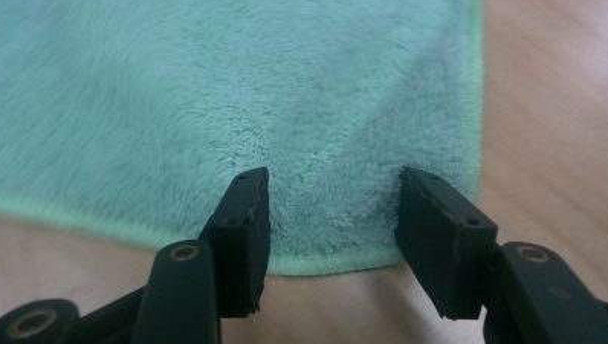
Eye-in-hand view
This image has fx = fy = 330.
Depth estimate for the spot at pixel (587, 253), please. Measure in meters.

~0.107 m.

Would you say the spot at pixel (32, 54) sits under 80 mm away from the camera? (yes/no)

No.

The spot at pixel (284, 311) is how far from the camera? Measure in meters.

~0.102 m.

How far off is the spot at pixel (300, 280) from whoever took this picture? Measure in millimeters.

~105 mm.

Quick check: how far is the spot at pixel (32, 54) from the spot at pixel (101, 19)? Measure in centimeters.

~2.9 cm.

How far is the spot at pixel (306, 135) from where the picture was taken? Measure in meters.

~0.104 m.

